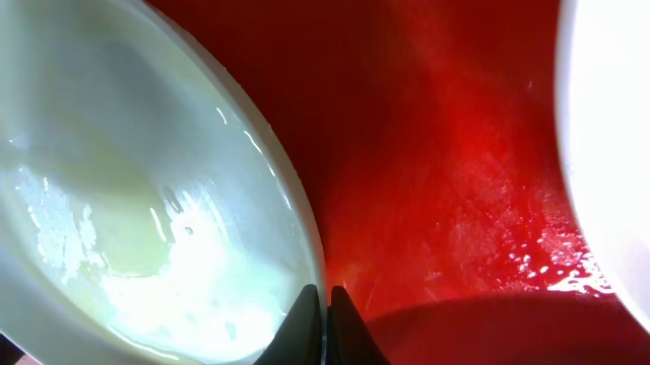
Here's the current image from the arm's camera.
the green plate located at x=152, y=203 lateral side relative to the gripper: Left
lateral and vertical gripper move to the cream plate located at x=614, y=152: Right by 5.8 centimetres, up by 4.9 centimetres
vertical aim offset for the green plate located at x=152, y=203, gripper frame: Up by 1.4 centimetres
